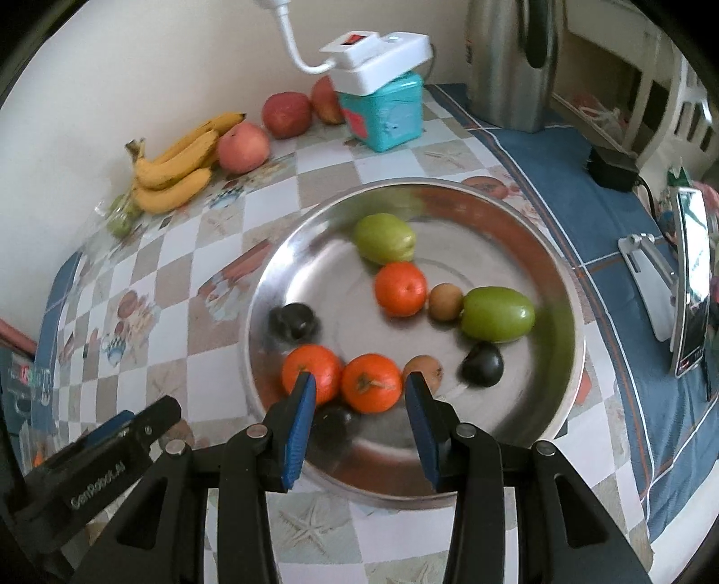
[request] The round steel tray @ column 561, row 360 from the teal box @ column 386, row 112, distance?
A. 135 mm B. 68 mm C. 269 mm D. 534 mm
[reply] C.
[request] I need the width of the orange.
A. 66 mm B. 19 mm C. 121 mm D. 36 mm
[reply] D.
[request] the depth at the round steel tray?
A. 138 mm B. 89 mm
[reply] A.
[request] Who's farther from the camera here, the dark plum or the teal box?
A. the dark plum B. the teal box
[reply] B.
